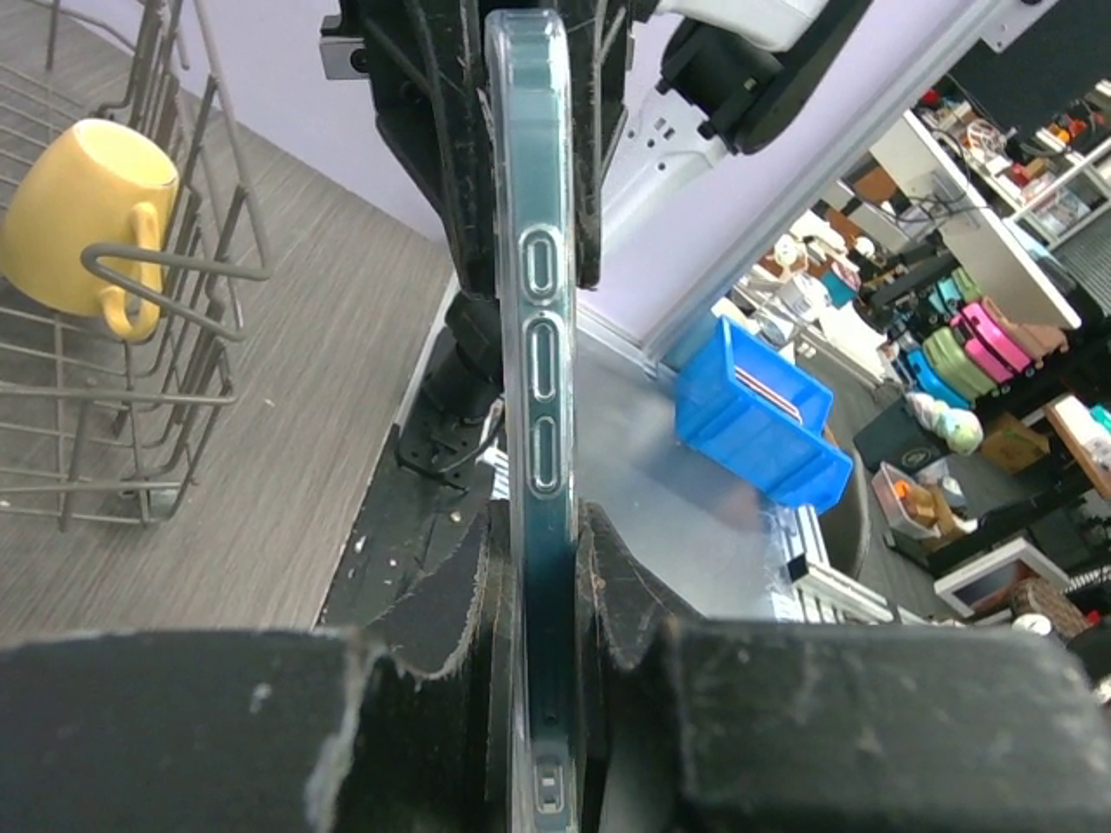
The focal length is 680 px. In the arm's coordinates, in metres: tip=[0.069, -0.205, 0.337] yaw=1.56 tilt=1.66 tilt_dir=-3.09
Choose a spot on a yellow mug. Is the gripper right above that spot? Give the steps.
Yellow mug: at (78, 217)
Where the gripper would land: below the image
Offset right in the image ≈ -0.189 m
Offset up in the image ≈ 0.271 m
Image right, in the arm's axes = (cos(yaw), sin(yaw)) = (cos(1.56), sin(1.56)) = (0.011, 1.000)
Image up, in the arm's axes = (-sin(yaw), cos(yaw)) = (-1.000, 0.011)
Move = offset right * image right + offset up * image up = -0.189 * (0.011, 1.000) + 0.271 * (-1.000, 0.011) = (-0.273, -0.186) m
New position = tip + move = (0.069, -0.205) + (-0.273, -0.186) = (-0.204, -0.391) m
Distance to move = sqrt((-0.273)^2 + (-0.186)^2) = 0.330 m
Lined up (within 0.02 m)? 0.330 >= 0.02, so no
